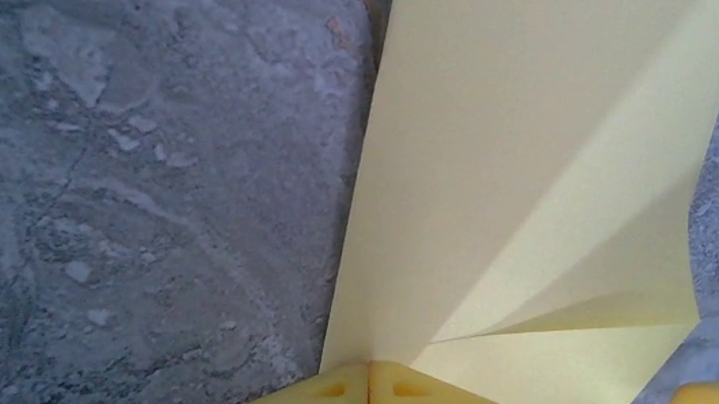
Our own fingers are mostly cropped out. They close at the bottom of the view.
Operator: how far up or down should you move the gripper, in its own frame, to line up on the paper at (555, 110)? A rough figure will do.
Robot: Move the gripper 4 centimetres up.
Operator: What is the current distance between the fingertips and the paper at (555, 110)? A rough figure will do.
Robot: Estimated at 6 centimetres.
